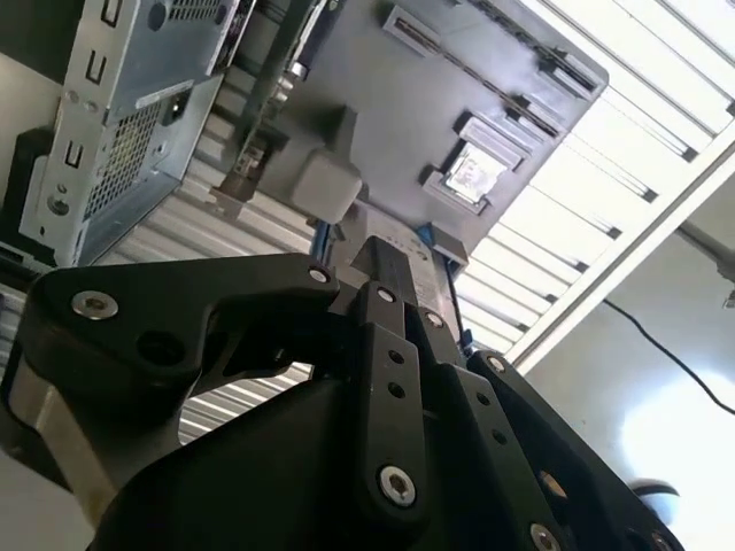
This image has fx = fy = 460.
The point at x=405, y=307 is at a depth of 126 mm.
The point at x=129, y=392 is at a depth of 65 mm.
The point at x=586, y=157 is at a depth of 354 mm.
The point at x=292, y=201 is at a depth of 221 mm.
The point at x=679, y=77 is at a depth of 322 mm.
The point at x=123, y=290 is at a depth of 76 mm.
